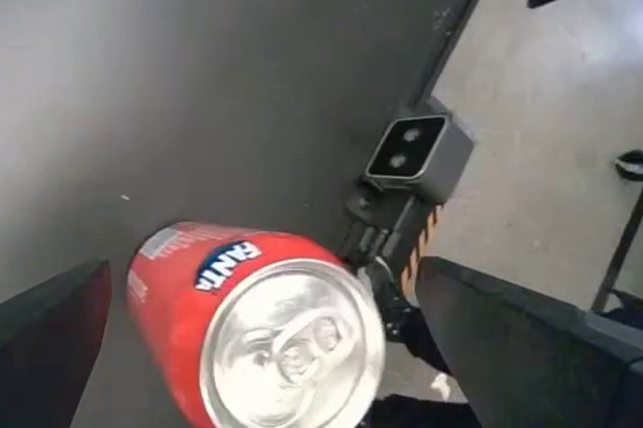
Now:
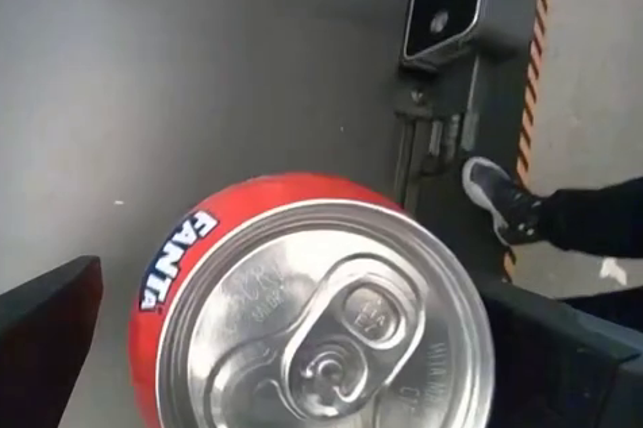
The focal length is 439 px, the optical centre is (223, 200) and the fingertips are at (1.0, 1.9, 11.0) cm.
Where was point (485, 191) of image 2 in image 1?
[373, 285]
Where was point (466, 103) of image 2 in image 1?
[395, 224]
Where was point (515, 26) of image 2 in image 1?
[442, 187]
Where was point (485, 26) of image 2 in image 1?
[425, 179]
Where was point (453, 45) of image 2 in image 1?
[400, 181]
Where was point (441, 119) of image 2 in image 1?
[374, 227]
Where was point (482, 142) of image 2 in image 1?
[395, 254]
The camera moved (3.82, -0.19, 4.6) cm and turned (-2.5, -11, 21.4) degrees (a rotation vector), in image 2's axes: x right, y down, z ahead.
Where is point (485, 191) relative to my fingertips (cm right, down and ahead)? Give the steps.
Match in image 1: (373, 285)
Lens distortion: small
Corrected for the turn = (373, 285) rotated by (2.5, 11, -21.4) degrees = (492, 190)
Disparity in x = 492 - 485 = 7 px, too small to triangulate
Estimated depth ~ 19.4 cm
Right of the camera = (x - centre x) * depth / focal length = (485 - 223) * 19.4 / 439 = 11.6 cm
Down from the camera = (y - centre y) * depth / focal length = (191 - 200) * 19.4 / 439 = -0.4 cm
Offset = (right, down, depth) - fingertips = (11.6, -0.4, 19.4) - (1.0, 1.9, 11.0) = (10.6, -2.3, 8.4) cm
Between the fingers? no
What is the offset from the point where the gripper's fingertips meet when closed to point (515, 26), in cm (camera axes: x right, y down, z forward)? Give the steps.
Match in image 1: (442, 187)
Lens distortion: small
Corrected for the turn = (442, 187) rotated by (2.5, 11, -21.4) degrees = (532, 59)
Disparity in y = 59 - 26 = 33 px
Pixels from centre = 59 - 200 = -141 px
Depth = (focal length * move down - pixels from centre * move ahead) / disparity = (439 * (-0.19) - (-141) * 4.6) / 33 = (-83.41 - (-648.6)) / 33 = 565.19 / 33 = 17.1 cm
Right of the camera ~ 11.5 cm
Down from the camera ~ -6.9 cm
Offset = (right, down, depth) - fingertips = (11.5, -6.9, 17.1) - (1.0, 1.9, 11.0) = (10.5, -8.8, 6.1) cm
Between the fingers? no
